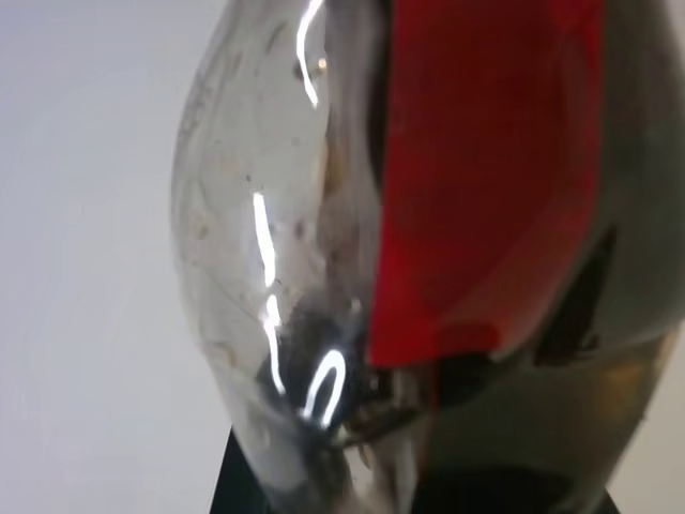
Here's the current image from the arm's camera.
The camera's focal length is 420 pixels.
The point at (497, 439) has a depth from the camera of 9.1cm.
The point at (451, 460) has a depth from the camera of 7.2cm.
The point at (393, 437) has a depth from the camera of 10.3cm.
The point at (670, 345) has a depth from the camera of 20.8cm.
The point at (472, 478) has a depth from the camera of 6.7cm.
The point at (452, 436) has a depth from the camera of 8.3cm.
